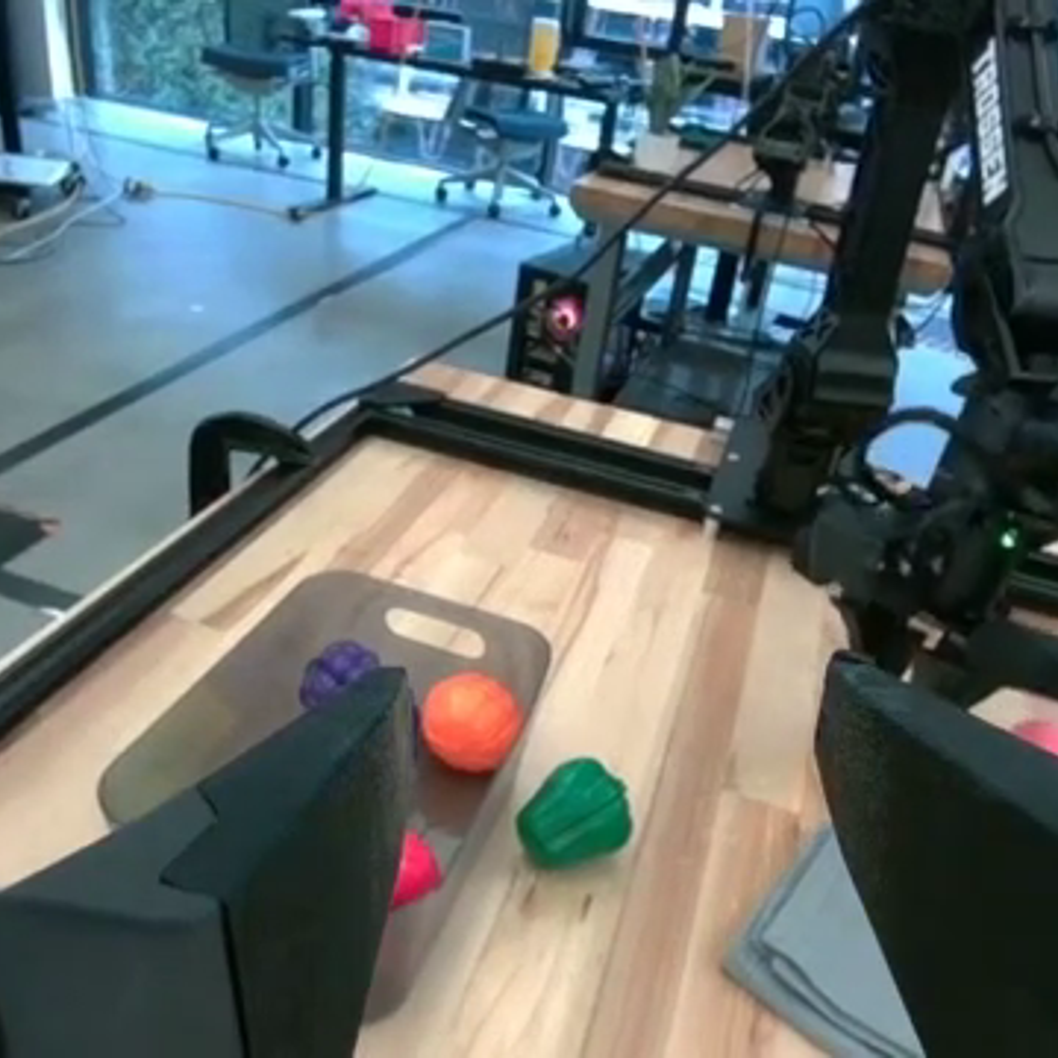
<question>Determine the physical width of the dark green toy pepper.</question>
<answer>2.1 inches</answer>
<question>What's the camera's distance to the dark green toy pepper?</question>
<answer>17.7 inches</answer>
